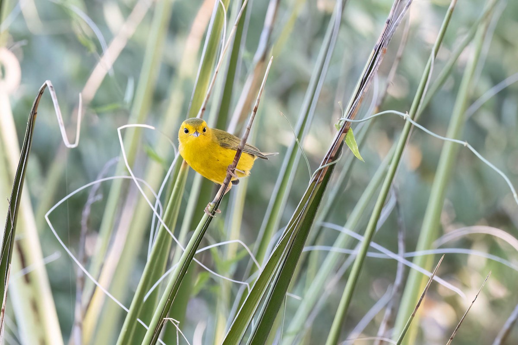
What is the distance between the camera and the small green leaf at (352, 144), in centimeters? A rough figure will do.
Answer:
Around 49 cm.
